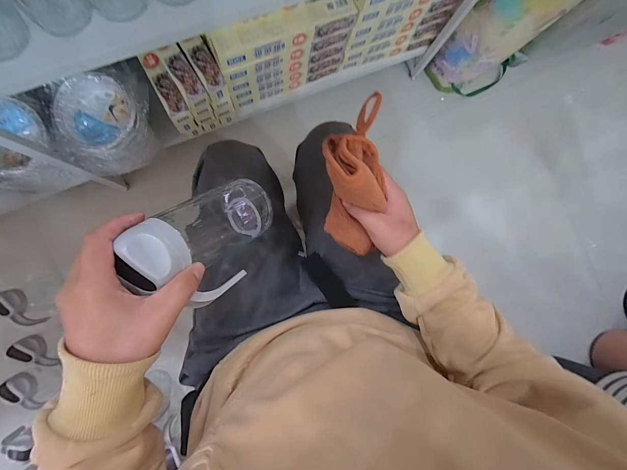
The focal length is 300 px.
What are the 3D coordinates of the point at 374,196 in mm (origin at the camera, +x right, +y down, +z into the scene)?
(65, -41, 318)

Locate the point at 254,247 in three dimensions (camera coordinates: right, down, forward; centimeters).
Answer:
(-8.8, 1.9, 44.5)

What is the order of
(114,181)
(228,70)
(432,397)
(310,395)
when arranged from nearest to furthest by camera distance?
(432,397)
(310,395)
(228,70)
(114,181)

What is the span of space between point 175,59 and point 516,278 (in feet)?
4.018

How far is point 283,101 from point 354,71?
0.726 feet

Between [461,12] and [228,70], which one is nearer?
[228,70]

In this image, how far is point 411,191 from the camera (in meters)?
1.105

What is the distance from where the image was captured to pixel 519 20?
0.698 m

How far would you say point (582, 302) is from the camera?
3.334 feet

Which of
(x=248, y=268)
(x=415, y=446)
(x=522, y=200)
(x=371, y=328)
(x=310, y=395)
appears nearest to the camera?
(x=415, y=446)

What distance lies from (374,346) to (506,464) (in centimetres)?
15.2

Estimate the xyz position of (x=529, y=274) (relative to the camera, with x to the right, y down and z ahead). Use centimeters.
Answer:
(76.9, 14.2, 106.2)

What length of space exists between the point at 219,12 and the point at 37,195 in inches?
24.91

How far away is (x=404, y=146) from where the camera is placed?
105.8cm

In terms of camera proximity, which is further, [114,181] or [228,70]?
[114,181]

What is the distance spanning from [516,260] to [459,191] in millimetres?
320

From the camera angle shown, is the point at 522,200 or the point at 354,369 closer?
the point at 354,369

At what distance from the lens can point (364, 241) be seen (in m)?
0.358

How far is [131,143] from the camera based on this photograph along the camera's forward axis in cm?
60.9

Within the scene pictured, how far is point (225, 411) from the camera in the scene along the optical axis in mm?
324

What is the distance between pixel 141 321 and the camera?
0.237 metres

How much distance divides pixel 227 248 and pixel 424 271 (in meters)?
0.273

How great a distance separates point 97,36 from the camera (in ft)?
1.462
